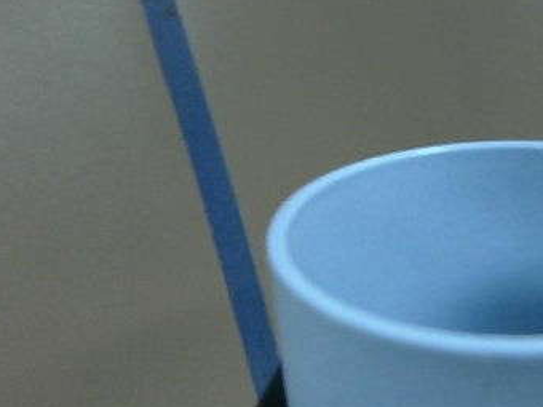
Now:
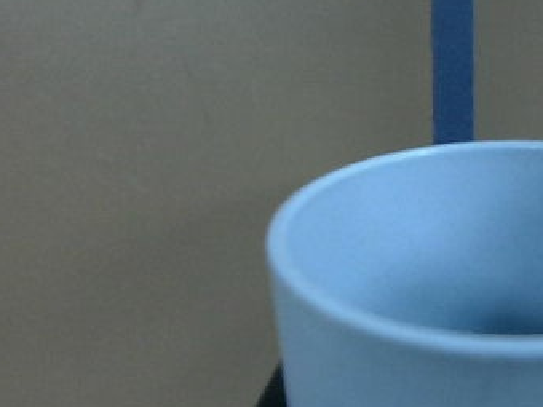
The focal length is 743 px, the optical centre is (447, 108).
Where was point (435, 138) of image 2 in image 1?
[191, 150]
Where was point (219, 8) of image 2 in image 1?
out of view
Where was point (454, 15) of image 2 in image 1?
[181, 55]
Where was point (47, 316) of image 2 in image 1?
out of view
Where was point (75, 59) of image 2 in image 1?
out of view
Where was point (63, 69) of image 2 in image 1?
out of view
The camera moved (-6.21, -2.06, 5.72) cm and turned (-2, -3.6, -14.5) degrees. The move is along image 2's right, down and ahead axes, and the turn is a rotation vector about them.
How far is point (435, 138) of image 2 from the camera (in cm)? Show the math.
Same point in image 1: (191, 150)
Lens distortion: small
Corrected for the turn = (191, 150) rotated by (2, 3.6, 14.5) degrees = (243, 65)
Shift in x = 243 - 435 = -192 px
Pixels from centre = 243 - 447 = -204 px
Depth = (focal length * move right - pixels from centre * move ahead) / shift = (743 * (-6.21) - (-204) * 5.72) / (-192) = (-4614.03 - (-1166.88)) / (-192) = -3447.15 / (-192) = 18.0 cm
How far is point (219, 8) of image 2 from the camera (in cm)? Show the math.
Same point in image 1: out of view, so can't triangulate
Depth ~ 17.5 cm
